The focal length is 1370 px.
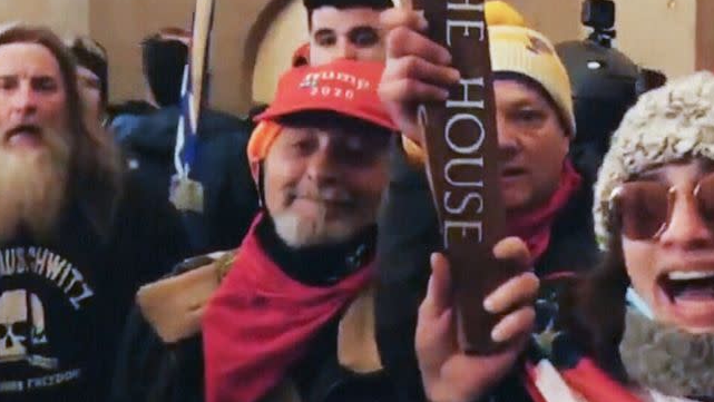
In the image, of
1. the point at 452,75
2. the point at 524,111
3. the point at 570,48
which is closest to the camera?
the point at 452,75

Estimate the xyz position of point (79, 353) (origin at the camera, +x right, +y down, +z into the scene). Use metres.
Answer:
(-0.25, 0.14, 1.25)

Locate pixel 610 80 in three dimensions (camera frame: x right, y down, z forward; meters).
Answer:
(0.22, -0.10, 1.17)

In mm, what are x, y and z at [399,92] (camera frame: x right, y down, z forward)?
(25, -65, 826)

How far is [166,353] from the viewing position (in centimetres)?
115

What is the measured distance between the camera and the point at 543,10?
1.40 metres

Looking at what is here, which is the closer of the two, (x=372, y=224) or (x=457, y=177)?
(x=457, y=177)

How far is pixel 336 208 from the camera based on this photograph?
1.07 meters

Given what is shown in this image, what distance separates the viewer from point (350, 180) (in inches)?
42.3

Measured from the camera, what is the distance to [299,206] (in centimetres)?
109

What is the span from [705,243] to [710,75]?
0.41ft

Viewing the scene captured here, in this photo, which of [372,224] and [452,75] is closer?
[452,75]

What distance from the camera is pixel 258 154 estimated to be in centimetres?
114

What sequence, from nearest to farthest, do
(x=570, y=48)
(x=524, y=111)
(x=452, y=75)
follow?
1. (x=452, y=75)
2. (x=524, y=111)
3. (x=570, y=48)

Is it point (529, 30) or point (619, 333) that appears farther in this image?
point (529, 30)

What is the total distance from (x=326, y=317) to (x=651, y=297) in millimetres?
292

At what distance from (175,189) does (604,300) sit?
56cm

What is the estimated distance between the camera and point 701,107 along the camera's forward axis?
34.2 inches

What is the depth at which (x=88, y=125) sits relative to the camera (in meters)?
1.29

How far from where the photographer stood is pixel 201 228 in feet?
4.34

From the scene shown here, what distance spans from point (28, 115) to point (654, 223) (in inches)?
24.7

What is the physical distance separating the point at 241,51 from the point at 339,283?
323 millimetres

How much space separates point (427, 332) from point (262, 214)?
31cm
